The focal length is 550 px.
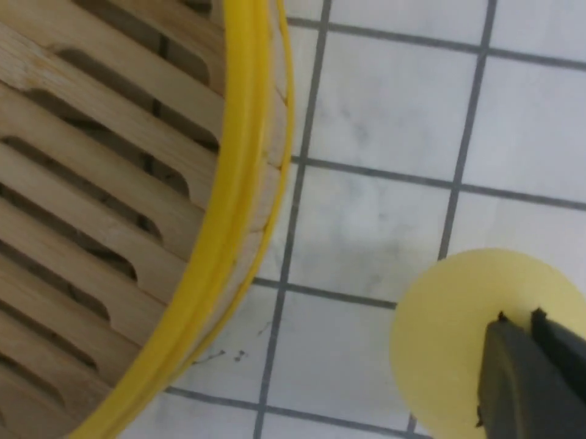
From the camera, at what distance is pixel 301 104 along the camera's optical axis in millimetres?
171

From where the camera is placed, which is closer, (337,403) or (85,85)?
(85,85)

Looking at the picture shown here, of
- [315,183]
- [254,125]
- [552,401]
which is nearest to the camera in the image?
[552,401]

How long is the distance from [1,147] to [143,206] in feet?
0.14

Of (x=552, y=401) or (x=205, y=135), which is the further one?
(x=205, y=135)

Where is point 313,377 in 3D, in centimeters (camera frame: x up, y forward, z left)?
(-5.1, 17.6, -0.7)

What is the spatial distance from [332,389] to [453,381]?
57 mm

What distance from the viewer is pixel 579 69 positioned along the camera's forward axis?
16.3cm

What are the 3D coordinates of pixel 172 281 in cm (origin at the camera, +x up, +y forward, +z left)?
(-1.7, 14.9, 3.2)

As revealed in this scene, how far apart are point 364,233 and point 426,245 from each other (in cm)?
2.0

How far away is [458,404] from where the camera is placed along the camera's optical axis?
12.8 cm

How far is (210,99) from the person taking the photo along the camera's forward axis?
0.14 meters

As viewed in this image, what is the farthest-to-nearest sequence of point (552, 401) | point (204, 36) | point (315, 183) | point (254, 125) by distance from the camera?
point (315, 183)
point (204, 36)
point (254, 125)
point (552, 401)

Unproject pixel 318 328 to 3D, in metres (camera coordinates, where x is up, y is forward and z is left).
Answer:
(-0.035, 0.175, -0.008)

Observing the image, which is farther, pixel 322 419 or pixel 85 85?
pixel 322 419

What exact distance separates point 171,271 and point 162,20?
0.07 m

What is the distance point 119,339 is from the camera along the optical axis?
6.01 inches

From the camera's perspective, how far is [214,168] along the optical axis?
14.5 centimetres

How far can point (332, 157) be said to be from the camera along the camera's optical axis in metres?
0.17

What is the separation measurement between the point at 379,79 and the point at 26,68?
0.10 metres

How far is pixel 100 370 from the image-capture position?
0.15 meters

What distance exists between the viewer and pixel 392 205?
171 mm
